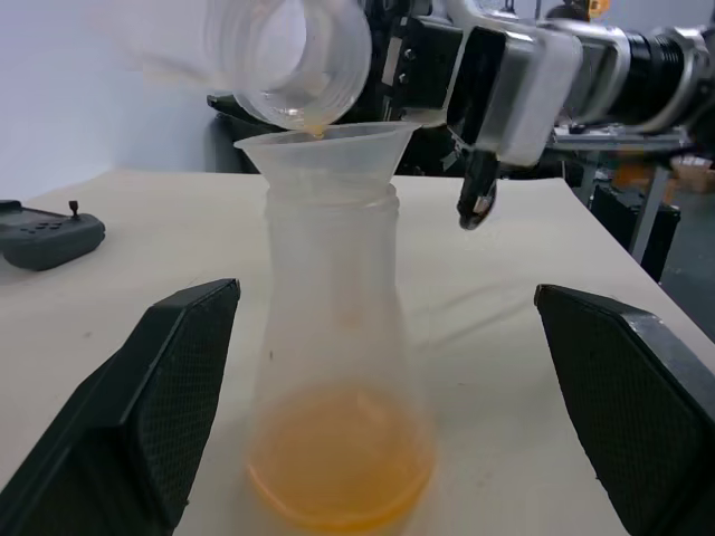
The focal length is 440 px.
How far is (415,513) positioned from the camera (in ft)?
0.591

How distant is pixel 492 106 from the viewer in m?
0.146

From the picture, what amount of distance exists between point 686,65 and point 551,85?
0.650 feet

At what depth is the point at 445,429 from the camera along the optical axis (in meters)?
0.221

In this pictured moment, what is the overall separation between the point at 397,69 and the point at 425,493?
0.574ft

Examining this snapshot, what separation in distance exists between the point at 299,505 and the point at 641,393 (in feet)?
0.518

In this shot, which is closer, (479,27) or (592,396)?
(592,396)

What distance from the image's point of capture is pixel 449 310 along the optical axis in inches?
13.15

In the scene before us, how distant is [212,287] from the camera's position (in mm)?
92

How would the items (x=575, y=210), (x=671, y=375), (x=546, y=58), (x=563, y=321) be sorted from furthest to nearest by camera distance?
(x=575, y=210)
(x=546, y=58)
(x=563, y=321)
(x=671, y=375)

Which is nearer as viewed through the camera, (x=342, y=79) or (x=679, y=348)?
(x=679, y=348)

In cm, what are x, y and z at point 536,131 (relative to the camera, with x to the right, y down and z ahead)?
(6.1, -4.6, 14.9)

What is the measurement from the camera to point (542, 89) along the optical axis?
0.140 metres

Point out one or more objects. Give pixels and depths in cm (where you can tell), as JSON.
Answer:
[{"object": "dark remote", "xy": [51, 236], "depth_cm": 44.9}, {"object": "clear funnel", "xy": [325, 155]}]

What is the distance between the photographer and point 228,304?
9.6 centimetres

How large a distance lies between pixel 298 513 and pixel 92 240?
0.434 metres

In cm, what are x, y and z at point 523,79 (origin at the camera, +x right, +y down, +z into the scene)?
(5.3, -6.0, 13.9)

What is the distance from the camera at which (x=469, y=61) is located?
0.157 meters
